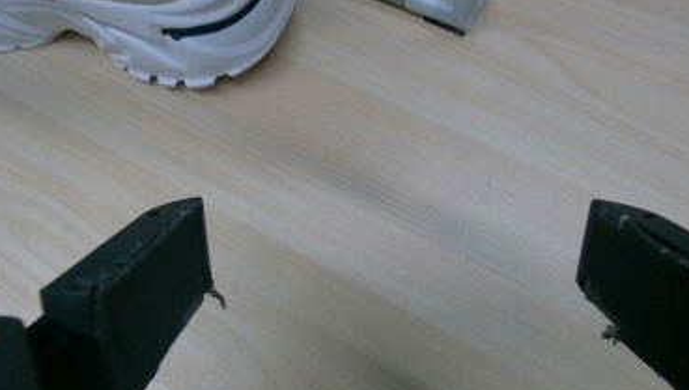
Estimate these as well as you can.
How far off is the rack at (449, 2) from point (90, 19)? 16 centimeters
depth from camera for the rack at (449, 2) 20 centimeters
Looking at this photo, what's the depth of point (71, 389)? 6 centimeters
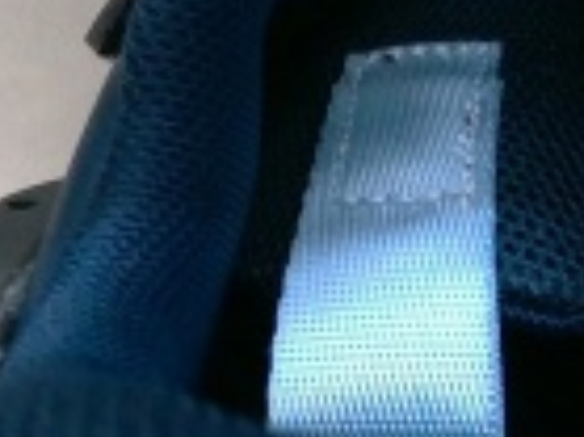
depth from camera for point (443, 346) 7 centimeters
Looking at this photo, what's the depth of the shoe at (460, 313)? 8 centimeters
